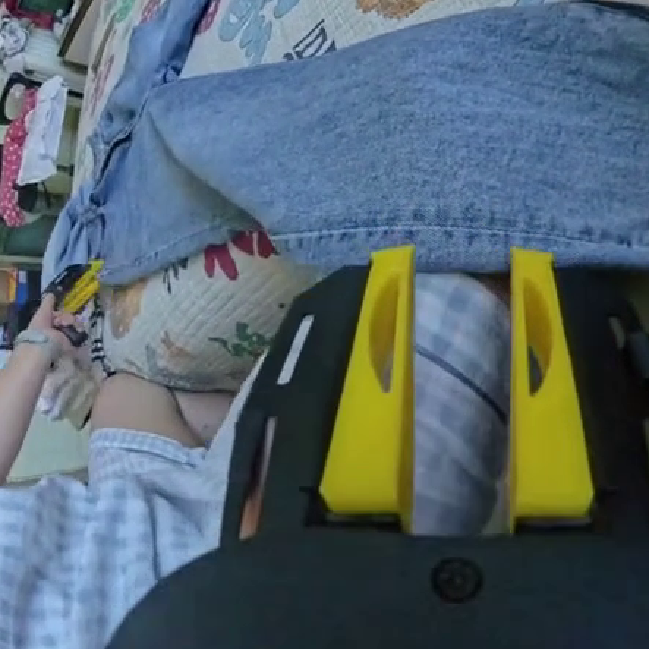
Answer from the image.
> Not the pixel distance, the real one: how far is the spot at pixel x=227, y=283 from the spot at pixel x=333, y=456? Give it in cm. No need to be exact.
roughly 39 centimeters
> Not the pixel distance, the real one: how far is the spot at pixel x=324, y=449 from the spot at pixel x=292, y=419? Give it in cm. No need to be exact.
roughly 1 centimeter
> Not the pixel distance, the real one: how far is the spot at pixel x=135, y=413 from the spot at pixel x=109, y=309? Give it in cm. No need to be exact.
roughly 25 centimeters
> Is the spot at pixel x=292, y=419 farther from the camera than the spot at pixel x=109, y=309, or is it the other way around?
the spot at pixel x=109, y=309
> What's the camera's distance to the spot at pixel x=223, y=580? Give it in cm. No need to be exact.
roughly 6 centimeters
> Need depth of the spot at pixel x=135, y=413 from the camera. Give it in cm. No need to be exact.
roughly 57 centimeters
